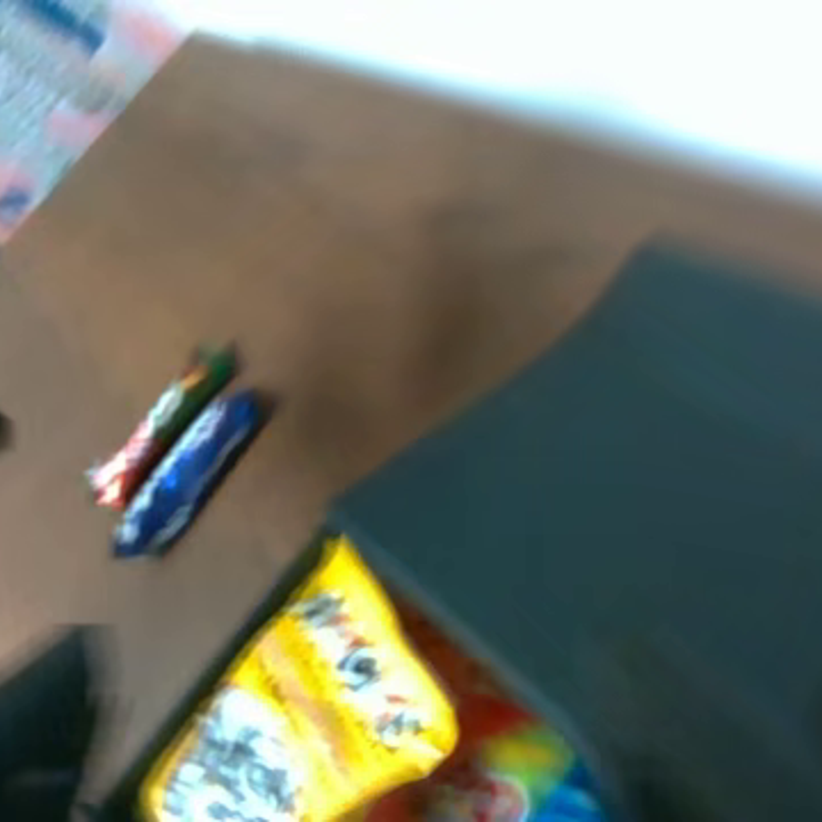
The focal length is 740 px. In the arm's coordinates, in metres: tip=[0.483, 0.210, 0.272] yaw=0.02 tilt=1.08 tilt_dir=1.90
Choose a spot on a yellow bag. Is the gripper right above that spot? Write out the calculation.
Yellow bag: pixel (323, 727)
Where the gripper would land: (679, 813)
Gap right in the image ≈ -0.118 m
Gap up in the image ≈ 0.030 m
Image right, in the arm's axes = (cos(yaw), sin(yaw)) = (cos(0.02), sin(0.02)) = (1.000, 0.020)
Image up, in the arm's axes = (-sin(yaw), cos(yaw)) = (-0.020, 1.000)
Move = gap right × image right + gap up × image up = -0.118 × (1.000, 0.020) + 0.030 × (-0.020, 1.000) = (-0.119, 0.028) m
Target = tip + move = (0.483, 0.210) + (-0.119, 0.028) = (0.364, 0.238) m
Length of the move = √((-0.119)² + 0.028²) = 0.122 m
Lined up (within 0.02 m)? 0.122 ≥ 0.02, so no
